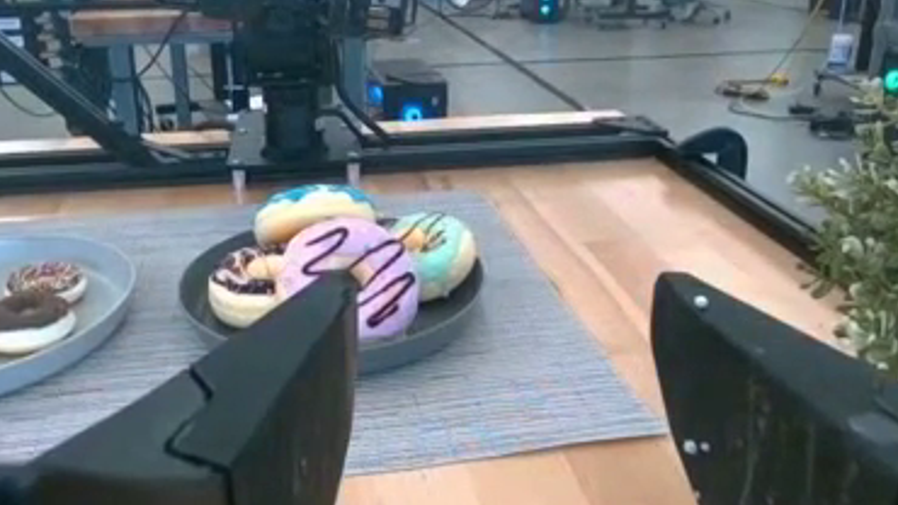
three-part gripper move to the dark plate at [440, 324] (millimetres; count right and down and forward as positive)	(-1, 182, 310)
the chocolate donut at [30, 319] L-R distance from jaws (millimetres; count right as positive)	-240
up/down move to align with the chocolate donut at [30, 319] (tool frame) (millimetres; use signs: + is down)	177
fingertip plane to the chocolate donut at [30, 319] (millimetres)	304
